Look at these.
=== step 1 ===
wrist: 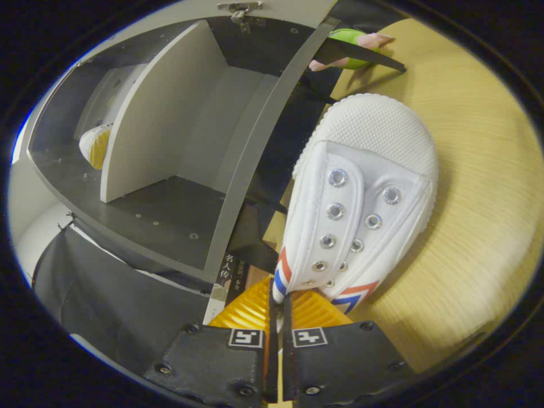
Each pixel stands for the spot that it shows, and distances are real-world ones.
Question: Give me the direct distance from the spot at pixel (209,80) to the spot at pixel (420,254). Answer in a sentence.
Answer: It's about 52.7 cm.

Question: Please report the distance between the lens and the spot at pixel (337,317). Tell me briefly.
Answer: Looks like 7.6 cm.

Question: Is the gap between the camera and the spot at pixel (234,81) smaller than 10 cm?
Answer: Nope.

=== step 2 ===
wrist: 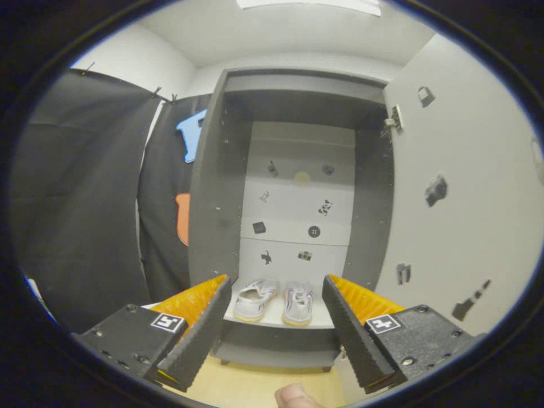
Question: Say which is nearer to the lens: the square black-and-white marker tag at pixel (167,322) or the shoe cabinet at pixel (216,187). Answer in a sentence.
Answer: The square black-and-white marker tag is in front.

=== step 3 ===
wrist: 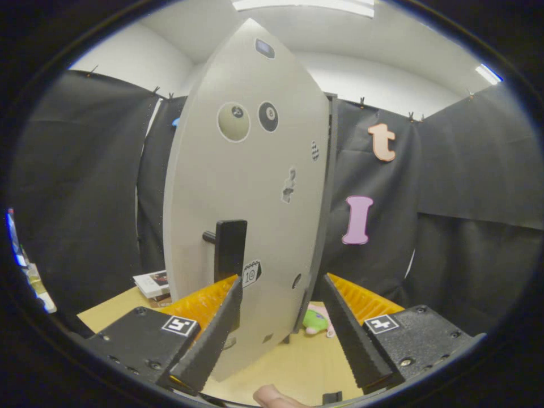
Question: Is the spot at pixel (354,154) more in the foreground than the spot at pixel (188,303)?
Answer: Nope.

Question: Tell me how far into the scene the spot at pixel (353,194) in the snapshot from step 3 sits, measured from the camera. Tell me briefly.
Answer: Looks like 77.4 cm.

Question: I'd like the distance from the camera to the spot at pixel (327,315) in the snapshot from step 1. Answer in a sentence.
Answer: The depth is 7.9 cm.

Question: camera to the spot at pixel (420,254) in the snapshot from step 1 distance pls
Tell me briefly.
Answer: Looks like 8.7 cm.

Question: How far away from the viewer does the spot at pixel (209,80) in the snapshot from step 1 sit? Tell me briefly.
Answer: Depth: 33.0 cm.

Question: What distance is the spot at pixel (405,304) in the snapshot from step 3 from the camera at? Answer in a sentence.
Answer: The spot at pixel (405,304) in the snapshot from step 3 sits about 62.8 cm away.

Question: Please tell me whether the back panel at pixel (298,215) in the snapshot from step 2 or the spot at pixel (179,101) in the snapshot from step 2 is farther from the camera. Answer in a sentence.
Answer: The spot at pixel (179,101) in the snapshot from step 2 is deeper.

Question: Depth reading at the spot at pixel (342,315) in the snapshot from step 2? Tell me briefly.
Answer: Roughly 8.7 cm.

